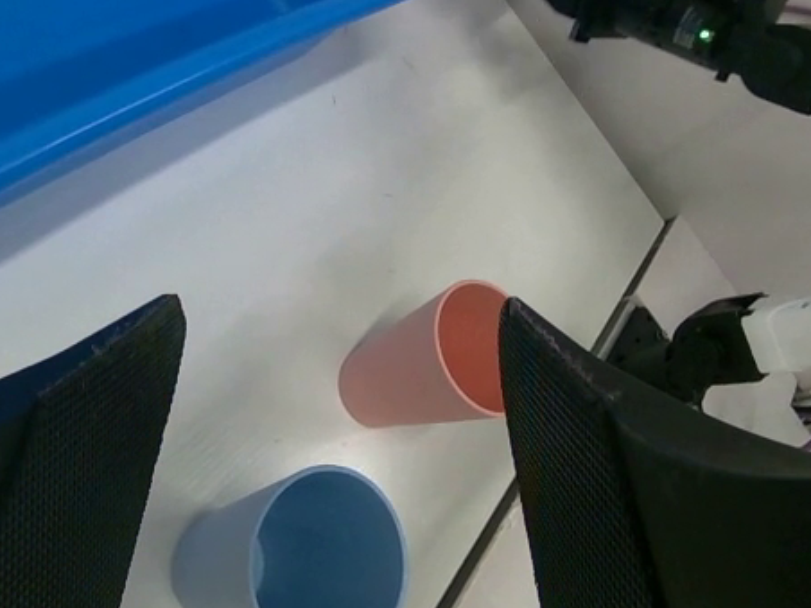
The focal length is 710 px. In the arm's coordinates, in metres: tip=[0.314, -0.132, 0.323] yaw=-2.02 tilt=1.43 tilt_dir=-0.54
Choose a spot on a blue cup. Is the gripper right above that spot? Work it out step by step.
Blue cup: at (298, 567)
Spot straight below the gripper: (38, 497)
Error right in the image ≈ 0.143 m
Error up in the image ≈ -0.029 m
Image right, in the arm's axes = (cos(yaw), sin(yaw)) = (cos(-2.02), sin(-2.02)) = (-0.434, -0.901)
Image up, in the arm's axes = (-sin(yaw), cos(yaw)) = (0.901, -0.434)
Move = error right · image right + error up · image up = 0.143 · (-0.434, -0.901) + (-0.029) · (0.901, -0.434) = (-0.088, -0.116) m
New position = tip + move = (0.314, -0.132) + (-0.088, -0.116) = (0.226, -0.248) m
Length of the move = √((-0.088)² + (-0.116)²) = 0.146 m
Lined up (within 0.02 m)? 0.146 ≥ 0.02, so no
